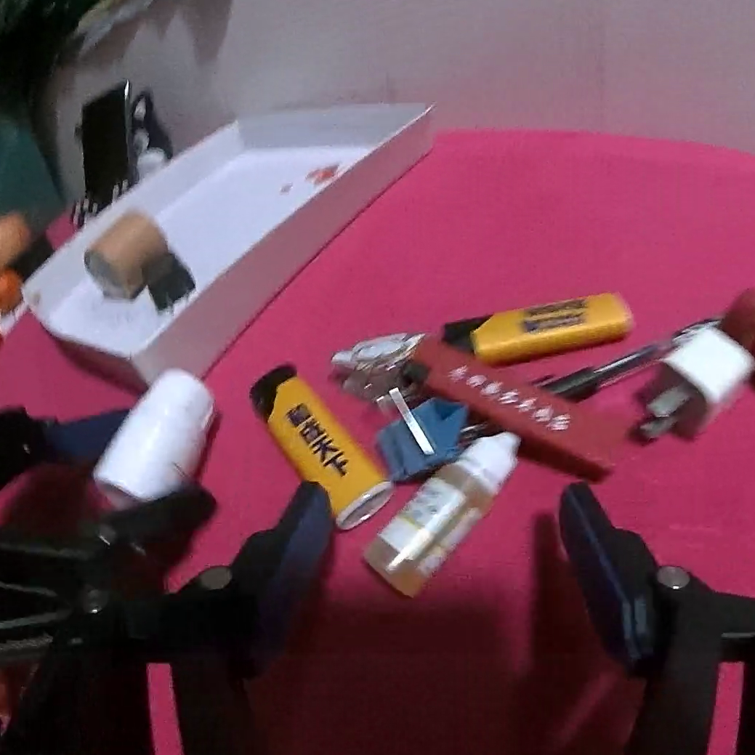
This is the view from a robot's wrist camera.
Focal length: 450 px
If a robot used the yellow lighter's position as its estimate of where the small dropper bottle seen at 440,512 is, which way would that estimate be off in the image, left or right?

Left

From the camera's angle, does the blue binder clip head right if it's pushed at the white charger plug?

Yes

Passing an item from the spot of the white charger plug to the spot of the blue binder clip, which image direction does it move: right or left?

Left

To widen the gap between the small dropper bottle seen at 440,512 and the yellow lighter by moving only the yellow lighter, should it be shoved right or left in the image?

Left

